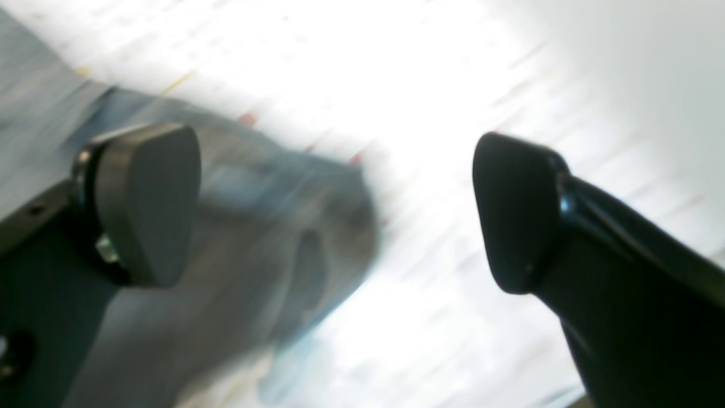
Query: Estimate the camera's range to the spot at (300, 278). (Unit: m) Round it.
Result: The depth is 0.24 m.
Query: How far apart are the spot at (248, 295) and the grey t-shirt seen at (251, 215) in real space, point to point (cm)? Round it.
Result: Roughly 5 cm in a straight line.
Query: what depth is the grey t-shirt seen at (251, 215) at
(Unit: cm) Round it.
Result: Depth: 24 cm.
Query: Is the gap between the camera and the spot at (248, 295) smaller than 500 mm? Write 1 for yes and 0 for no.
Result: 1
